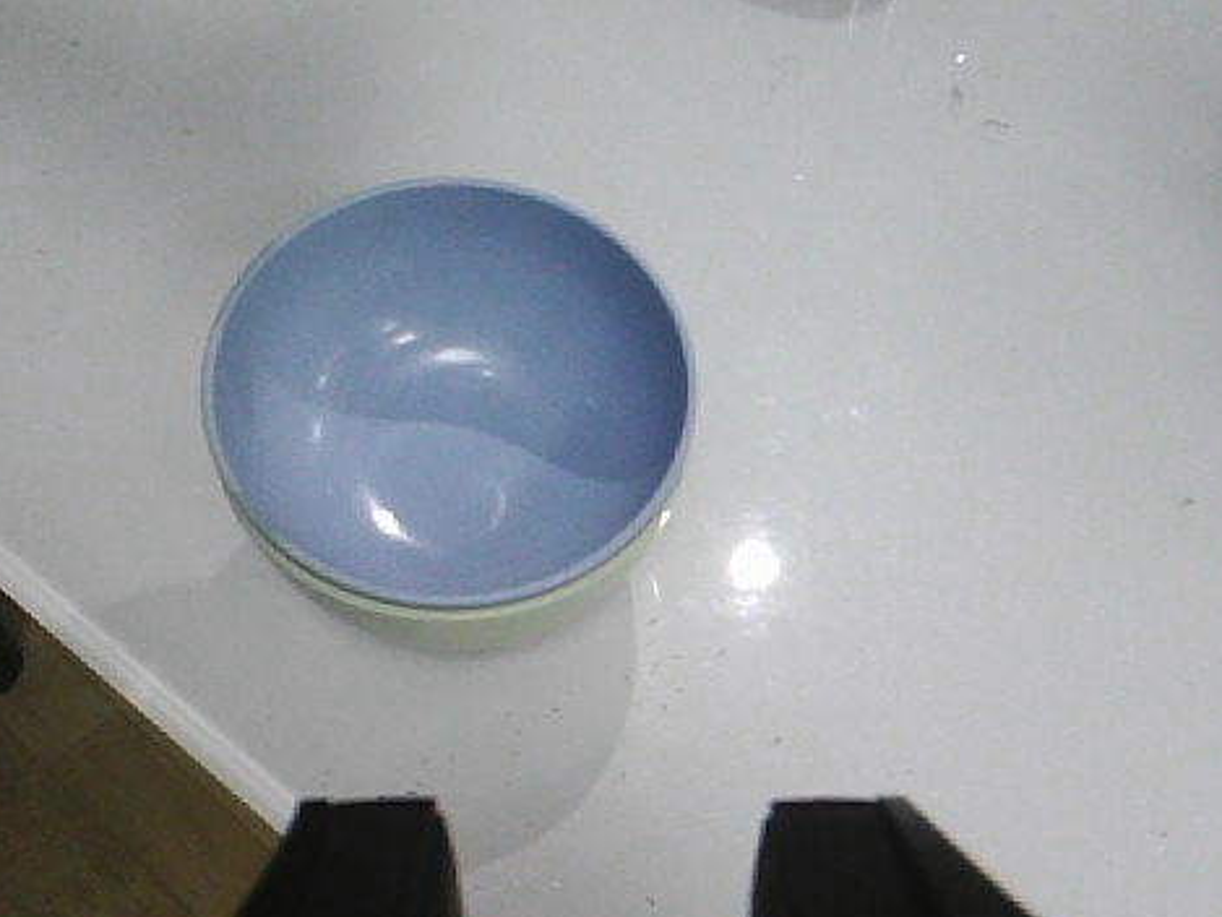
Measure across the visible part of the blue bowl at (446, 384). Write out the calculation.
Real size ≈ 13.4 cm
Edge pixels: (204, 395), (691, 395)
Size in the image = 691 - 204 = 487 px
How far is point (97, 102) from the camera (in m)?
0.515
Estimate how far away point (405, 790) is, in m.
0.361
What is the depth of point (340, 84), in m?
0.527
